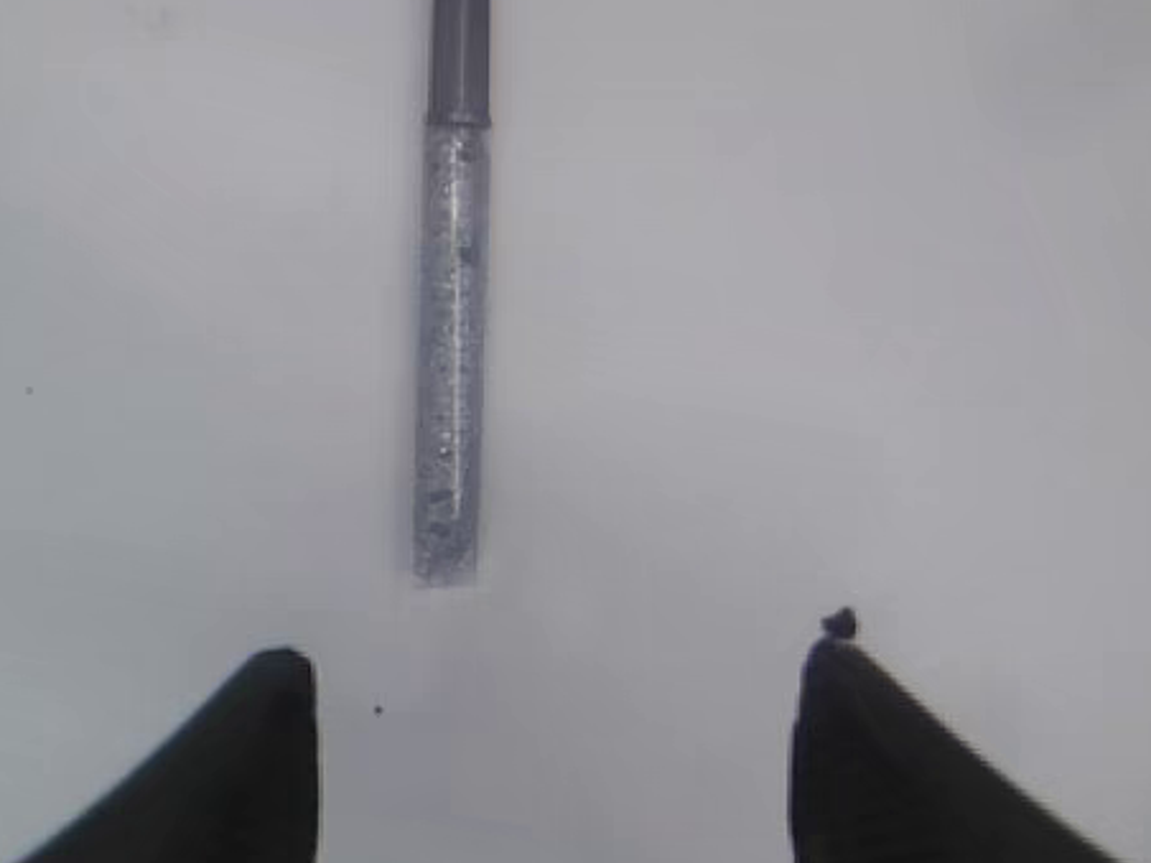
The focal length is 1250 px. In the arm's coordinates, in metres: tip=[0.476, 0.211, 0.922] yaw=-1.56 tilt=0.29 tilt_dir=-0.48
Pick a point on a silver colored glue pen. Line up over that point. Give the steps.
Silver colored glue pen: pixel (457, 123)
Going straight down, the gripper lands at: (450, 498)
Offset right in the image ≈ 0.001 m
Offset up in the image ≈ 0.077 m
Image right, in the arm's axes = (cos(yaw), sin(yaw)) = (cos(-1.56), sin(-1.56)) = (0.011, -1.000)
Image up, in the arm's axes = (-sin(yaw), cos(yaw)) = (1.000, 0.011)
Move = offset right * image right + offset up * image up = 0.001 * (0.011, -1.000) + 0.077 * (1.000, 0.011) = (0.077, 0.000) m
Goal = tip + move = (0.476, 0.211) + (0.077, 0.000) = (0.553, 0.211) m
Distance to move = sqrt(0.077^2 + 0.000^2) = 0.077 m
Lined up to begin with (within 0.02 m)? 0.077 >= 0.02, so no
